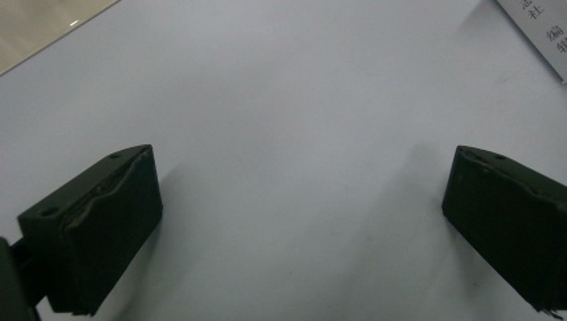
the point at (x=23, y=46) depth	0.120m
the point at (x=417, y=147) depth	0.105m
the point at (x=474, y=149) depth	0.077m
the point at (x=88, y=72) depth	0.116m
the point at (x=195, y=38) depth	0.124m
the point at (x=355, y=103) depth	0.111m
